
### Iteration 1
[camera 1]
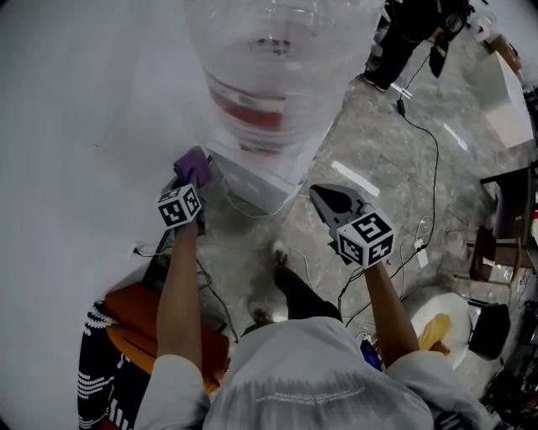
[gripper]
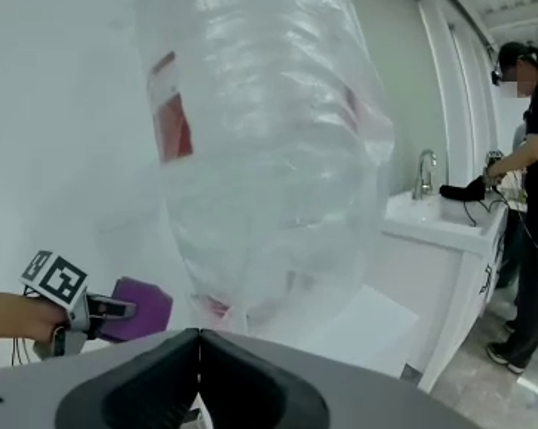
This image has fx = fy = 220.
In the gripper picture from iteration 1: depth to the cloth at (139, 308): 340 mm

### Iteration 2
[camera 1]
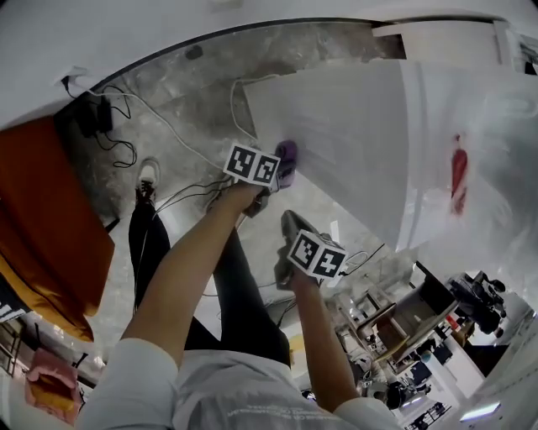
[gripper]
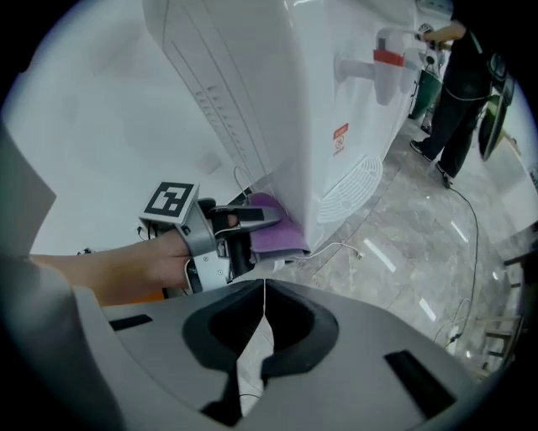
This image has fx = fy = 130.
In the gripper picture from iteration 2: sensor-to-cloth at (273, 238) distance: 175 mm
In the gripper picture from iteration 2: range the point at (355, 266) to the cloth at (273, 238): 553 mm

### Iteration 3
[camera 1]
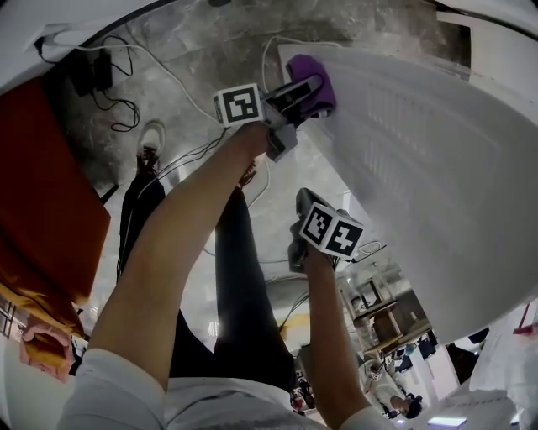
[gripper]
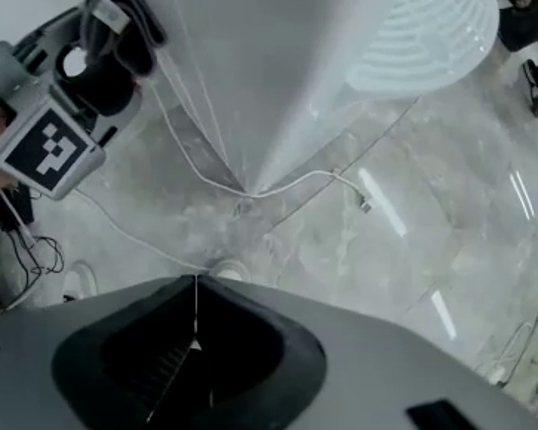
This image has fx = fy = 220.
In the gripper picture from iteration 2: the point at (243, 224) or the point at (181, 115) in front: the point at (243, 224)
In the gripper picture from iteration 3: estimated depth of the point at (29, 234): 445 mm
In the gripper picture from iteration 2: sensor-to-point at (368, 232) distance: 538 mm
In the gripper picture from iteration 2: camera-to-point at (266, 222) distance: 170 mm
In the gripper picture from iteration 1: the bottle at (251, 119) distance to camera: 178 mm
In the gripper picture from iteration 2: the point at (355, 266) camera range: 500 mm
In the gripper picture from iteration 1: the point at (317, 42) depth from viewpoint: 182 mm
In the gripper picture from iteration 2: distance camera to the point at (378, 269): 458 mm
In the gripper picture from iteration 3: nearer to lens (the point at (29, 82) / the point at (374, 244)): the point at (29, 82)
